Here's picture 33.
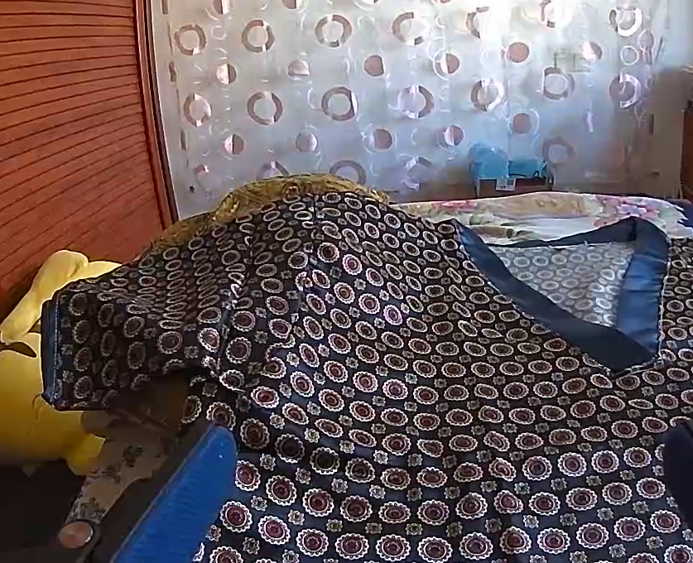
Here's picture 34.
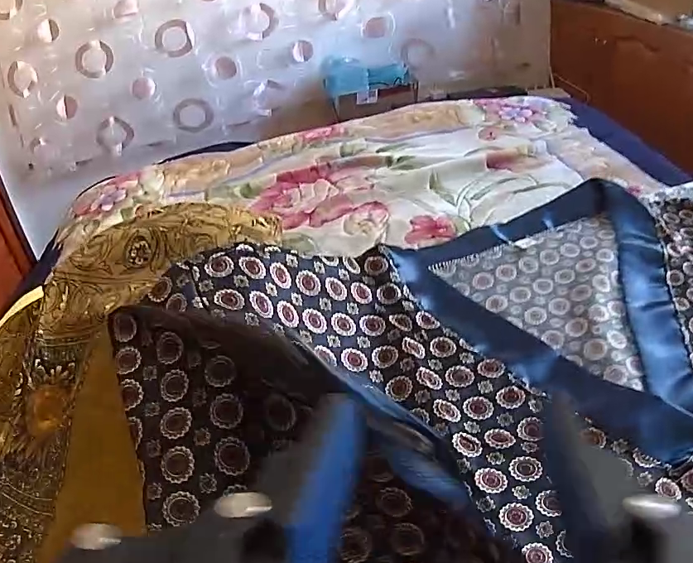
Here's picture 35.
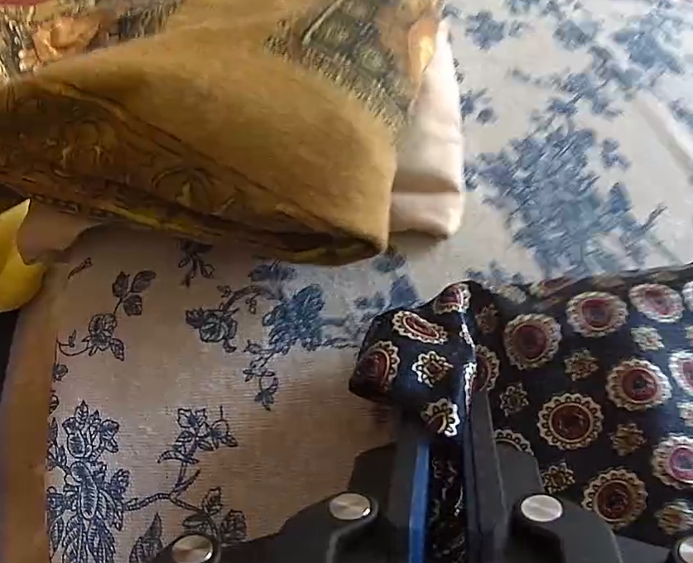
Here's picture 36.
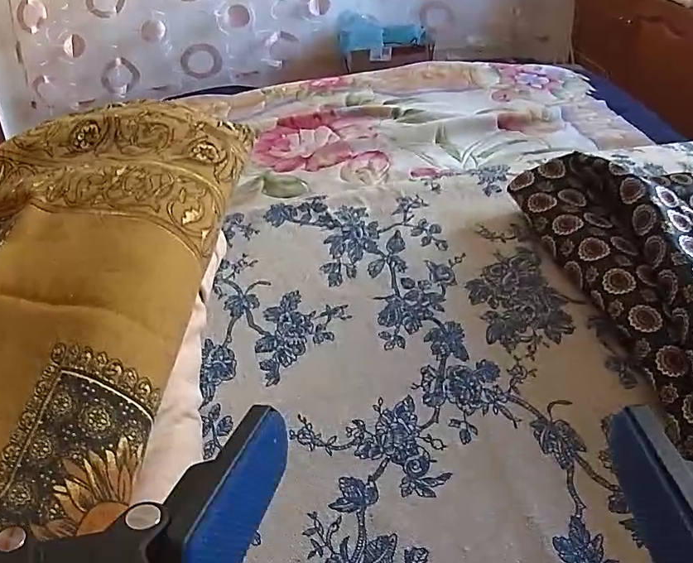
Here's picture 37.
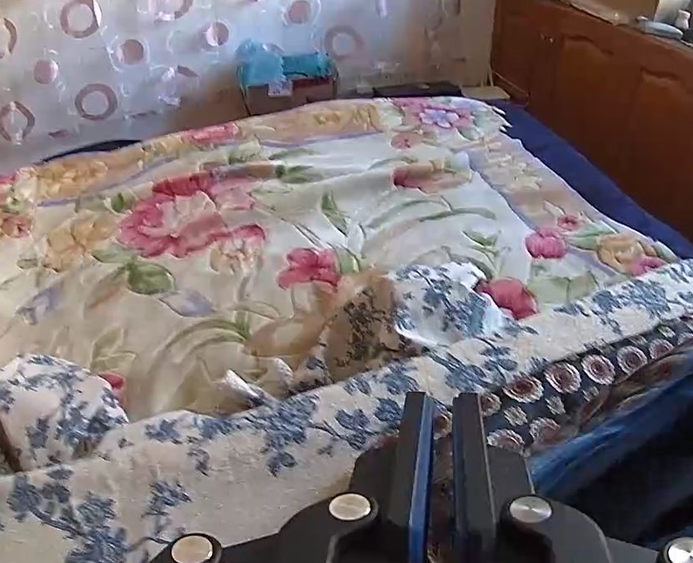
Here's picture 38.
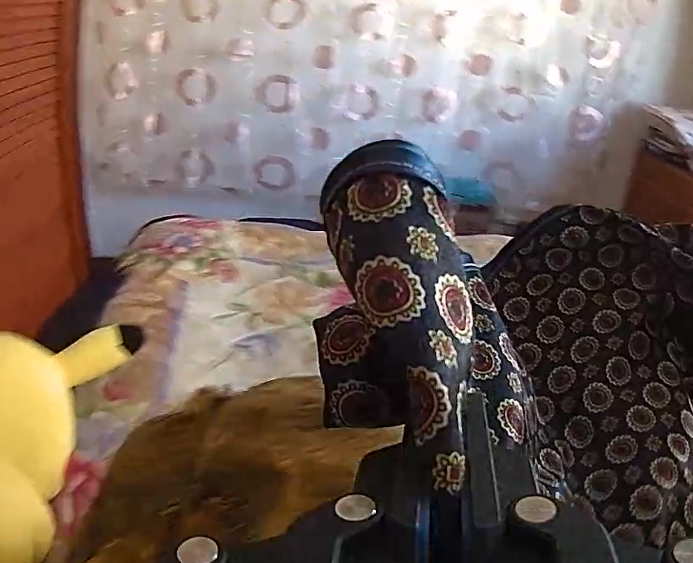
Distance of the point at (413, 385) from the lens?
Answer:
10.7 centimetres from the camera.
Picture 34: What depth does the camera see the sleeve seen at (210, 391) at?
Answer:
20.9 centimetres.
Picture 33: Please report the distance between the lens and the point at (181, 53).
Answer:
Somewhere near 196.2 centimetres.
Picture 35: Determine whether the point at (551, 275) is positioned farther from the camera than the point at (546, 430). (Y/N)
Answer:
Y.
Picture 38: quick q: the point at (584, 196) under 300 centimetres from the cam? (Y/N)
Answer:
Y.
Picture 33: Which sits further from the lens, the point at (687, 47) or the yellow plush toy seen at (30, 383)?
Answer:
Probably the point at (687, 47).
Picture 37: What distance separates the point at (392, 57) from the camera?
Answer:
Depth: 174.3 centimetres.
